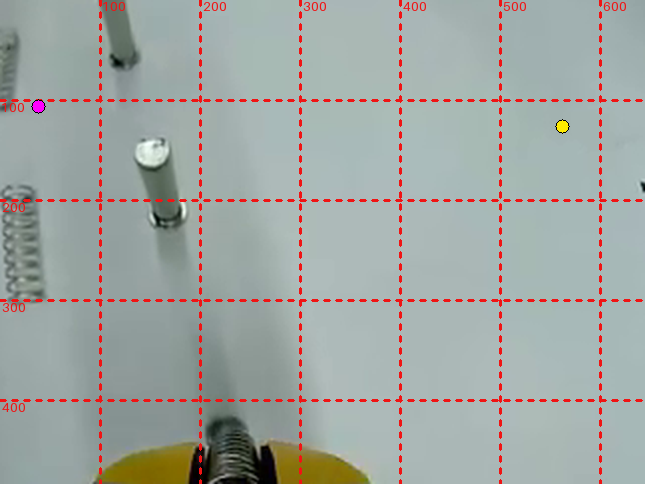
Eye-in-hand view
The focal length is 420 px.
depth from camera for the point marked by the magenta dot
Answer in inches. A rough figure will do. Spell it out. Seven inches.
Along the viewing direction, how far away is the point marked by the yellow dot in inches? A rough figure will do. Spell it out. Ten inches.
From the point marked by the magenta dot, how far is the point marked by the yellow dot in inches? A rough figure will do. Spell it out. Thirteen inches.
